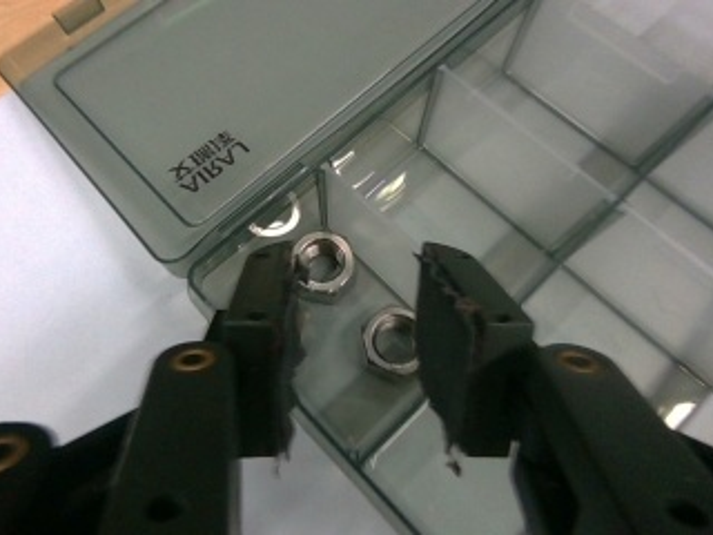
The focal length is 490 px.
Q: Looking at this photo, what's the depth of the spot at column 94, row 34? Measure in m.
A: 0.194
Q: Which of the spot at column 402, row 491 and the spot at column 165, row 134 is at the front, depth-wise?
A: spot at column 402, row 491
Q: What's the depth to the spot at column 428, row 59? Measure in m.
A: 0.152
